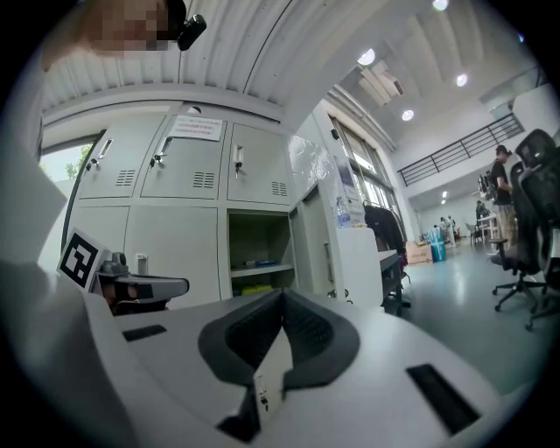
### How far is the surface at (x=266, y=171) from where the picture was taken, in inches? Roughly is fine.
21in

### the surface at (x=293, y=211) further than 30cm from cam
Yes

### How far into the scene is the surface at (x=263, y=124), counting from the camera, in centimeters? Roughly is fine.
127cm

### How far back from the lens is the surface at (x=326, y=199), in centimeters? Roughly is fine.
31cm

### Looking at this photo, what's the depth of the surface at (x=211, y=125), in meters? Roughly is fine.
0.46m

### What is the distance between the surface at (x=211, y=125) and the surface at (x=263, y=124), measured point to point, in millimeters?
1053mm

